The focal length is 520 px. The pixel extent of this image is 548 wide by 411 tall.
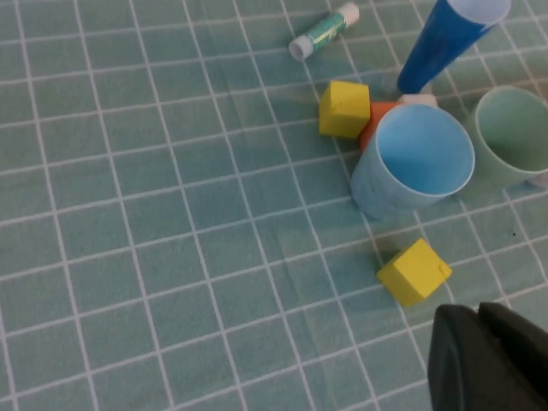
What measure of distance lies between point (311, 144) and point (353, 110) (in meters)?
0.047

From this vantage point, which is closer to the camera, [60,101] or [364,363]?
[364,363]

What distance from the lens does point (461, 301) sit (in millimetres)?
434

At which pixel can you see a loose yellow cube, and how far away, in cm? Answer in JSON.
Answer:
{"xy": [415, 271], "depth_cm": 39.5}

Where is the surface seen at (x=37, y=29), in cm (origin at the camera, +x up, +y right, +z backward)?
(15.4, -20.2, -44.6)

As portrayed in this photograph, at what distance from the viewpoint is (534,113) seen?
42.3cm

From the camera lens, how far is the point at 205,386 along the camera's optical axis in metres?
0.369

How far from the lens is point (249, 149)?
1.459 ft

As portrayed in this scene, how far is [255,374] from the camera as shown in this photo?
1.241 ft

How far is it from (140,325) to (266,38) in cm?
28.7

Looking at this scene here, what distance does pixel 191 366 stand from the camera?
1.217ft

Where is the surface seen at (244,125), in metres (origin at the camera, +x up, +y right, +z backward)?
(0.074, -0.027, -0.453)

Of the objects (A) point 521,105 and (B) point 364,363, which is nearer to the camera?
(B) point 364,363

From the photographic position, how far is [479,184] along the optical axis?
434mm

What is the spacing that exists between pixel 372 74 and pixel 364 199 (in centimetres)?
14.6

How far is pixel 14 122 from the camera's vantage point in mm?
410

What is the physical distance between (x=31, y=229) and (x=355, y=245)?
9.83 inches

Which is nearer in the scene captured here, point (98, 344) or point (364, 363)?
point (98, 344)
